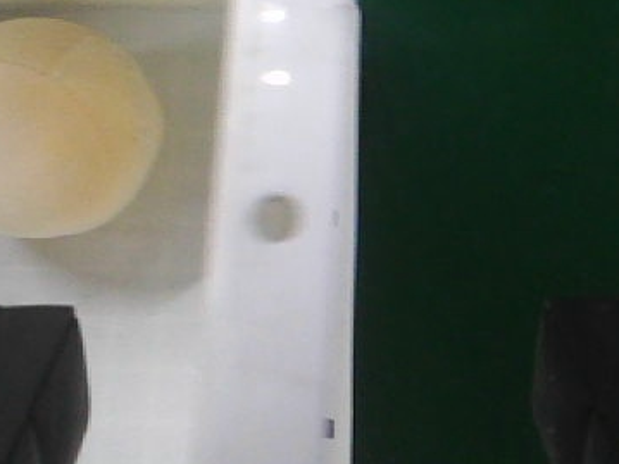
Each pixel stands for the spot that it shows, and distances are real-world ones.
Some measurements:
Euclidean pixel (512, 461)–pixel (130, 397) ... 14.0 cm.
pixel (512, 461) camera depth ... 30.8 cm.
camera-to-pixel (90, 240) distance ... 34.3 cm.
farther from camera (pixel (130, 397) vs pixel (237, 176)) ... Pixel (130, 397).
depth of pixel (249, 233) ... 11.6 cm.
sensor-to-pixel (75, 252) distance ... 34.2 cm.
camera-to-pixel (90, 111) distance ... 29.2 cm.
pixel (90, 240) distance from pixel (90, 111) ... 6.9 cm.
